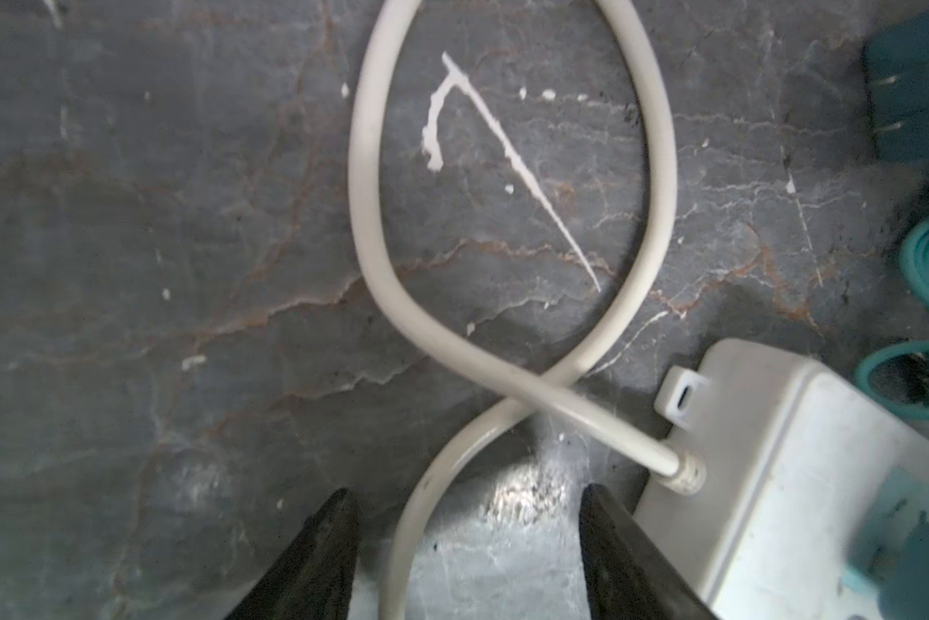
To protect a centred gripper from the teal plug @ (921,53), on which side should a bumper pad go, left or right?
right

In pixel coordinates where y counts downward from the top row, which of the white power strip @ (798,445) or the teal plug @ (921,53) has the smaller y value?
the teal plug

